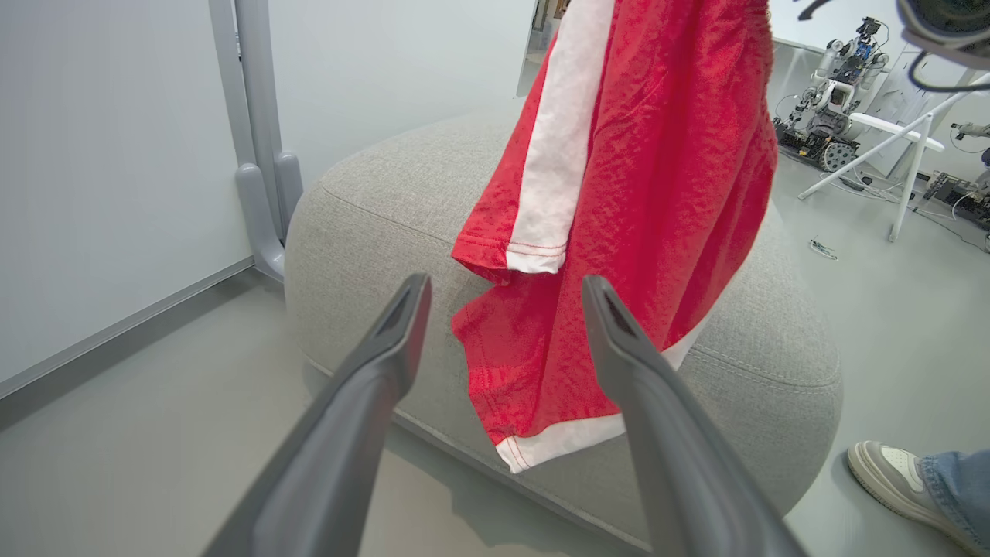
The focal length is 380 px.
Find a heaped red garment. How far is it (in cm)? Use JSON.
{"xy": [627, 192], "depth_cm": 20.1}
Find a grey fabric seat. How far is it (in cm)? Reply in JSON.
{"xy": [380, 217], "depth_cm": 34.8}
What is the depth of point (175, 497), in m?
0.400
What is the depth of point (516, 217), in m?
0.228
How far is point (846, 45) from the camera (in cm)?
251.2
